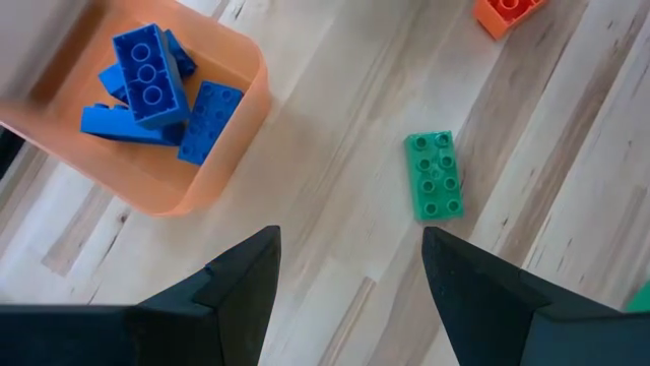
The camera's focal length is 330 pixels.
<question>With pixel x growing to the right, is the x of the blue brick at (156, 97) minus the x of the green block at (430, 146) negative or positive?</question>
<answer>Negative</answer>
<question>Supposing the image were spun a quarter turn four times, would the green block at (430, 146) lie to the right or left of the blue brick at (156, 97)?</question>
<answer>Right</answer>
